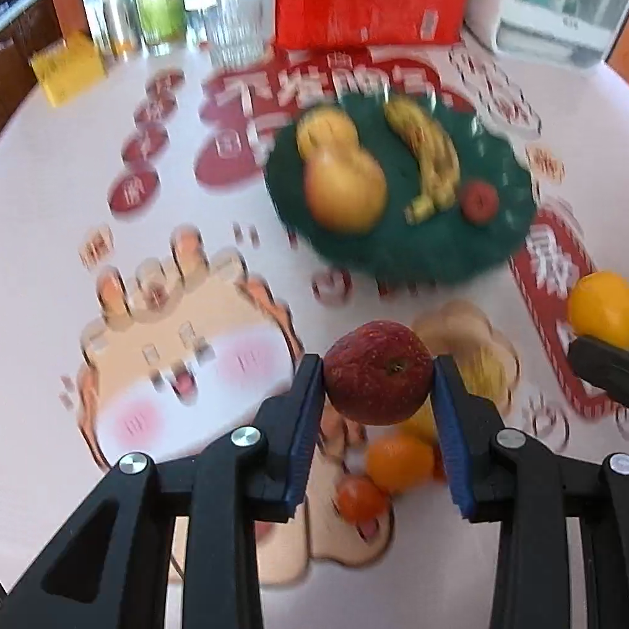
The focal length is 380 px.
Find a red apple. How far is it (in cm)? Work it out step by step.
Pixel: (379, 371)
Opposite edges: (323, 373), (433, 373)
Size in the image = 433 - 323 = 110 px
True size ≈ 3.2 cm
Depth = focal length · true size / size in the image = 380 · 3.2 / 110 = 11.1 cm
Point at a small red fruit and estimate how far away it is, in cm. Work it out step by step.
Pixel: (481, 200)
Opposite edges: (479, 180), (479, 224)
Size in the image = 224 - 180 = 44 px
True size ≈ 3.7 cm
Depth = focal length · true size / size in the image = 380 · 3.7 / 44 = 32.0 cm
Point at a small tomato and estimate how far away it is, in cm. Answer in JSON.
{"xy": [362, 498], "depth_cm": 18.5}
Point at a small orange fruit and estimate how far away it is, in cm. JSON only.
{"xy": [328, 130], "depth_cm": 29.2}
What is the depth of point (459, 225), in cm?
31.5
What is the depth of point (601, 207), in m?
0.367
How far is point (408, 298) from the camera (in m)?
0.281
